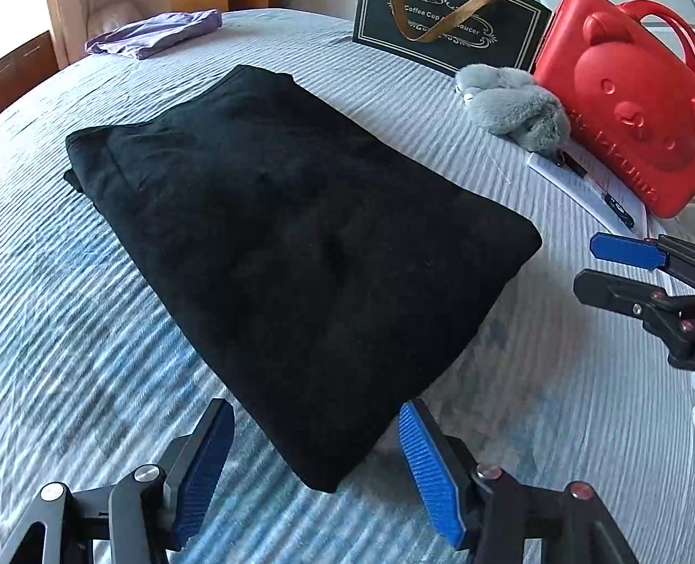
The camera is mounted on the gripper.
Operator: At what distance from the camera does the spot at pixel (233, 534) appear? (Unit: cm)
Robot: Roughly 11.3 centimetres.
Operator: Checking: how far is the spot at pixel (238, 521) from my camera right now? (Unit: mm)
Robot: Roughly 117 millimetres.
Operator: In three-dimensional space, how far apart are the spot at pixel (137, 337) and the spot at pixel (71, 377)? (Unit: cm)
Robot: Roughly 4.8 centimetres.
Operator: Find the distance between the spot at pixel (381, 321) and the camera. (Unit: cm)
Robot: Roughly 15.0 centimetres.
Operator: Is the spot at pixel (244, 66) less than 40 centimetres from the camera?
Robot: Yes.
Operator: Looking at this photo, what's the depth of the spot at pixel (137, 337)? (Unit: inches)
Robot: Roughly 6.1 inches.
